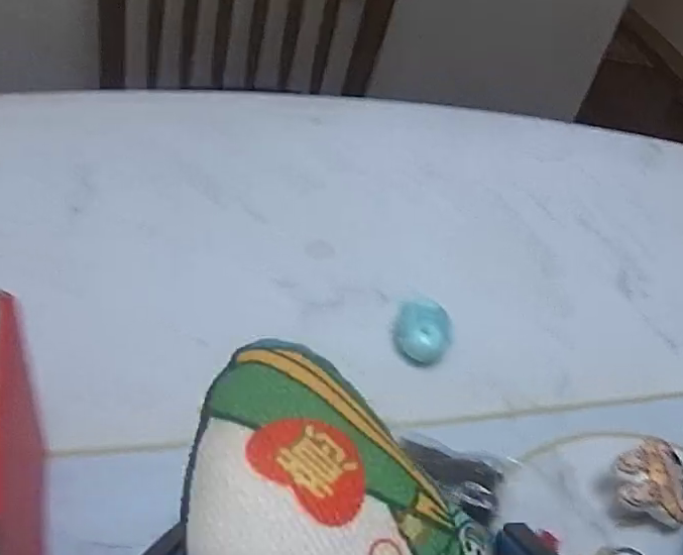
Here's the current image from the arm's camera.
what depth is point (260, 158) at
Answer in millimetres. Around 521 millimetres.
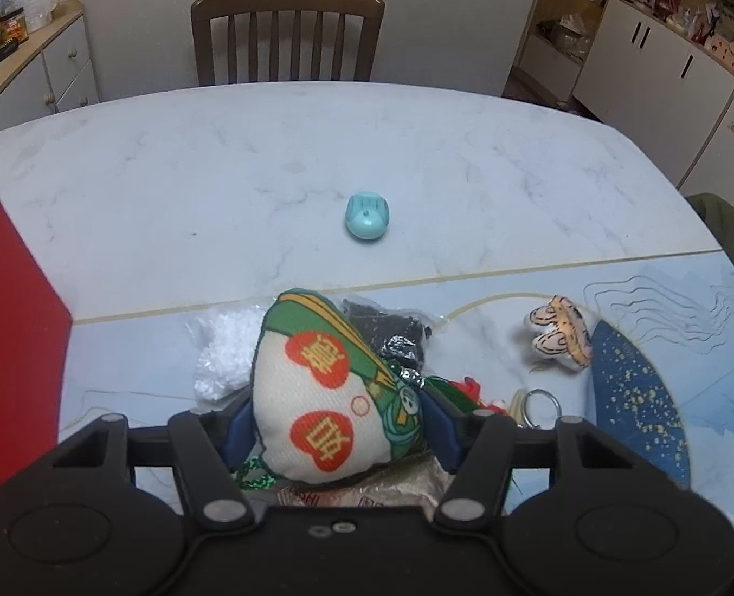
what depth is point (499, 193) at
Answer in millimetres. Around 347 millimetres.
